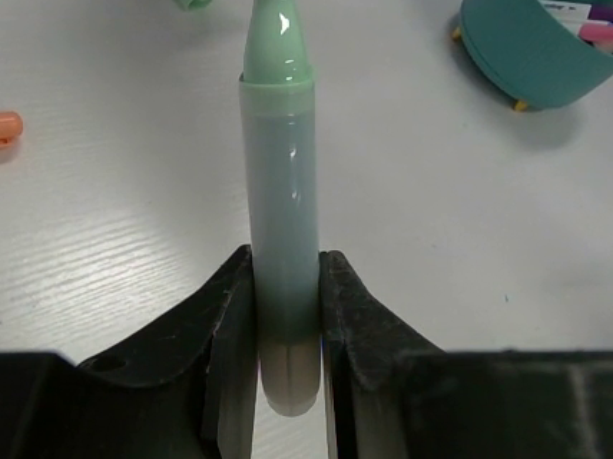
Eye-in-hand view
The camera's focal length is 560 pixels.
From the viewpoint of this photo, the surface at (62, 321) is 27.5 cm away.
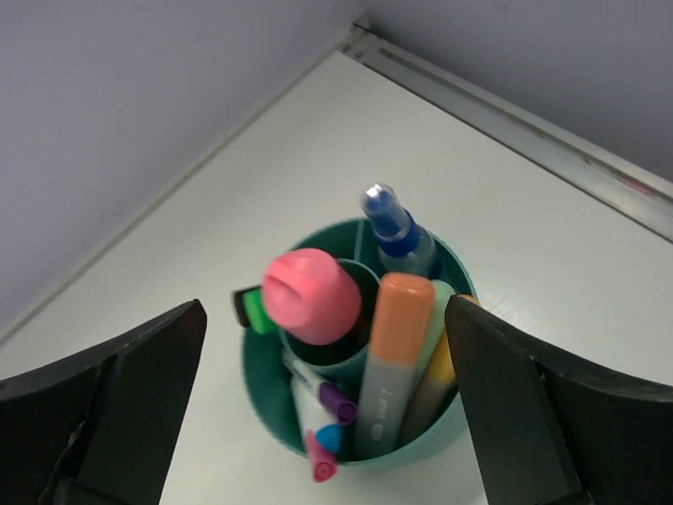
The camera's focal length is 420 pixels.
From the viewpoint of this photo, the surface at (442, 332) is 20.8 cm away.
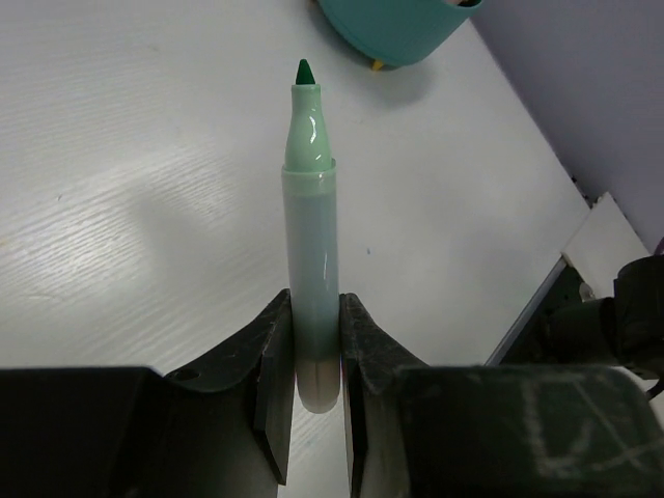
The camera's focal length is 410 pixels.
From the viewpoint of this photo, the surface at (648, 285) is 31.2 cm away.
